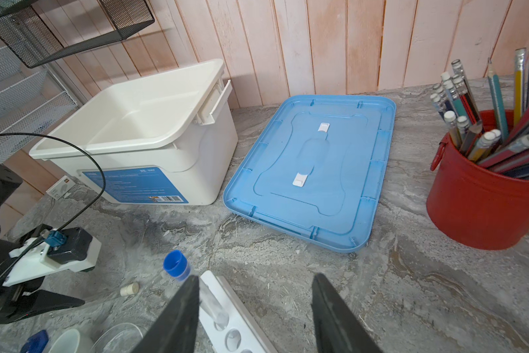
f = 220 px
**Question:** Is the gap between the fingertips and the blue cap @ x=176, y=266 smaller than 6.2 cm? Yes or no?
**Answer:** No

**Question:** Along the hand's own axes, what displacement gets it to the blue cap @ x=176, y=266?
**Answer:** Left: 5.7 cm, then down: 5.4 cm, then forward: 5.3 cm

